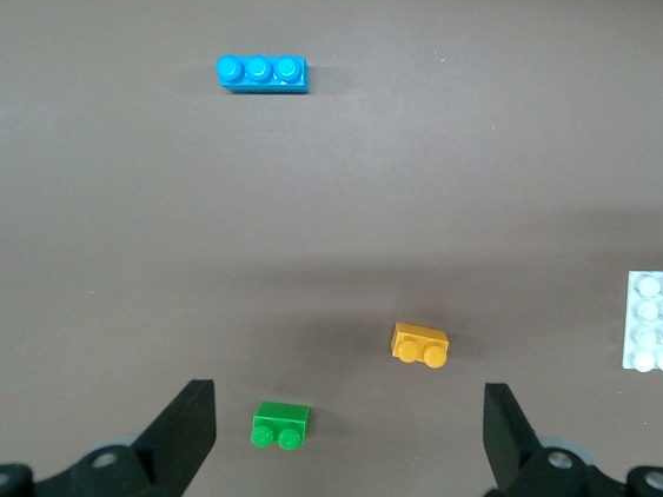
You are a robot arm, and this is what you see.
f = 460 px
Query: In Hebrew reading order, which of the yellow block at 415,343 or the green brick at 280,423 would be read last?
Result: The green brick.
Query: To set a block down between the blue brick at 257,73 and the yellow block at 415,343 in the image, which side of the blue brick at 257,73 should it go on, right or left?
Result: Right.
